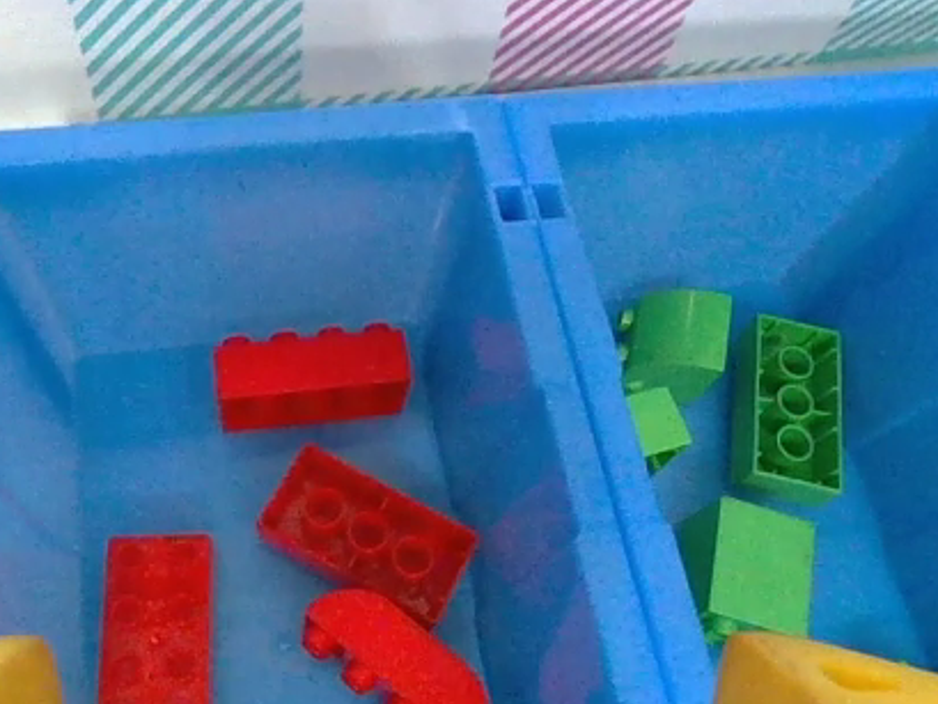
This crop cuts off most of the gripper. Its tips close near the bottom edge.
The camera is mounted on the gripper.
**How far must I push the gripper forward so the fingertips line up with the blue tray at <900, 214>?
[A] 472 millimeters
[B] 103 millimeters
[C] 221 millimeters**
C

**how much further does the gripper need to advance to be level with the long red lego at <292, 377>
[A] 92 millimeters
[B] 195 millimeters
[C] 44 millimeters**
B

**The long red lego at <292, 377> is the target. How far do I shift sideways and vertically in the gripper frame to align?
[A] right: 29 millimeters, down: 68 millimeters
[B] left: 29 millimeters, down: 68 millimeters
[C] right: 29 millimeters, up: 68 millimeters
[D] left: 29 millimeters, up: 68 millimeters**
B

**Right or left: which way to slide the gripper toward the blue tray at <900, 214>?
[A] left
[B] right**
B

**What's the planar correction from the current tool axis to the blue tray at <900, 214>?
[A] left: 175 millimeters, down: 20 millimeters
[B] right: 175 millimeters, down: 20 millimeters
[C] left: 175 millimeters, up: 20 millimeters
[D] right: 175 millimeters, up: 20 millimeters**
B

